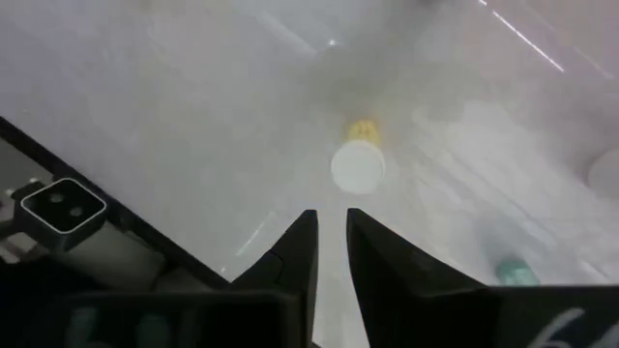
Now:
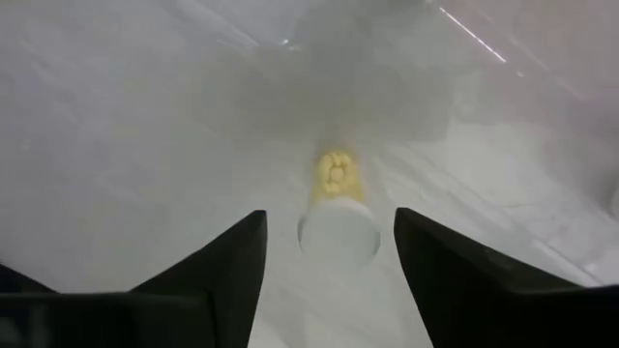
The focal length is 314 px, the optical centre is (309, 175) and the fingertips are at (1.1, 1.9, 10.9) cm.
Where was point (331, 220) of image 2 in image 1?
[356, 156]
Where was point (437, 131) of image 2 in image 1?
[449, 113]
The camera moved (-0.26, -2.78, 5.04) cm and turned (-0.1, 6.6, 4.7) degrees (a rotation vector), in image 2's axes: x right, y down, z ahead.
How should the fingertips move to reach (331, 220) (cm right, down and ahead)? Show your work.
Match in image 1: (356, 156)
Lens distortion: small
Without the rotation = (356, 156) rotated by (0.1, -6.6, -4.7) degrees = (318, 153)
Parallax in y = 153 − 220 = -67 px
Pixels from centre = 153 − 175 = -22 px
Depth = (focal length × move down − pixels from centre × move ahead) ÷ parallax = (314 × (-2.78) − (-22) × 5.04) ÷ (-67) = (-872.92 − (-110.88)) ÷ (-67) = -762.04 ÷ (-67) = 11.4 cm
Right of the camera = (x − centre x) × depth ÷ focal length = (331 − 309) × 11.4 ÷ 314 = 0.8 cm
Down from the camera = (y − centre y) × depth ÷ focal length = (220 − 175) × 11.4 ÷ 314 = 1.6 cm
Offset = (right, down, depth) − fingertips = (0.8, 1.6, 11.4) − (1.1, 1.9, 10.9) = (-0.3, -0.3, 0.5) cm
Would closing now pinch that exact spot? maybe
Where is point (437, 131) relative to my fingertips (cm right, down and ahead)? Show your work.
Match in image 1: (449, 113)
Lens distortion: small
Without the rotation = (449, 113) rotated by (0.1, -6.6, -4.7) degrees = (402, 106)
Parallax in x = 402 − 437 = -35 px
Pixels from centre = 402 − 309 = 93 px
Depth = (focal length × move right − pixels from centre × move ahead) ÷ parallax = (314 × (-0.26) − 93 × 5.04) ÷ (-35) = (-81.64 − 468.72) ÷ (-35) = -550.36 ÷ (-35) = 15.7 cm
Right of the camera = (x − centre x) × depth ÷ focal length = (437 − 309) × 15.7 ÷ 314 = 6.4 cm
Down from the camera = (y − centre y) × depth ÷ focal length = (131 − 175) × 15.7 ÷ 314 = -2.2 cm
Offset = (right, down, depth) − fingertips = (6.4, -2.2, 15.7) − (1.1, 1.9, 10.9) = (5.3, -4.1, 4.8) cm
Would closing now pinch that exact spot? no
